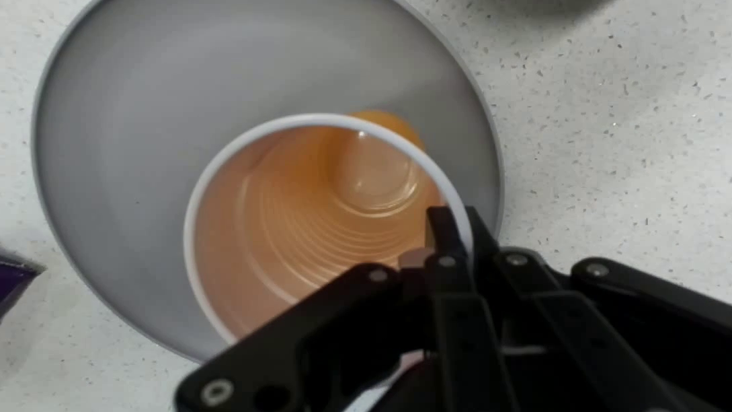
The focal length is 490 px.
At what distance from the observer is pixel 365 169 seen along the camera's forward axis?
0.248 m

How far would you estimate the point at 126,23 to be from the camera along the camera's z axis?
0.246m

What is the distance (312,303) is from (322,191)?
0.436 feet

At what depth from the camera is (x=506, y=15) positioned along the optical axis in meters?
0.241

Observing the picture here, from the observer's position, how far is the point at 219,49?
254mm

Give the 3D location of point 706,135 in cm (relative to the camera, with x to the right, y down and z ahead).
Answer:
(18.3, -3.8, 26.3)

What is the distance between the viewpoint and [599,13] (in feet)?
0.783

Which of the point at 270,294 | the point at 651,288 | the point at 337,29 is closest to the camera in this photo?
the point at 651,288

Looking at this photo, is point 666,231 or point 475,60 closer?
point 475,60

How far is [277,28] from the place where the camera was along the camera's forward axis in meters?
0.247

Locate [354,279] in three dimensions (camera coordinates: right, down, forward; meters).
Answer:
(-0.003, 0.017, 0.119)

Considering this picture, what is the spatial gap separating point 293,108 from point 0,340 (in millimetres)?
288

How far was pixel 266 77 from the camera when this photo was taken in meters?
0.260

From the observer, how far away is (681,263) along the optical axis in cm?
30.0

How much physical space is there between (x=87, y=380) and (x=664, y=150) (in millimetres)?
420

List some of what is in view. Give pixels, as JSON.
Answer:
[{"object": "orange cup", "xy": [307, 219]}]

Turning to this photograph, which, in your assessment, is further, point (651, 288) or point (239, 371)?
point (651, 288)

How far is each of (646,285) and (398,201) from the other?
0.475 feet
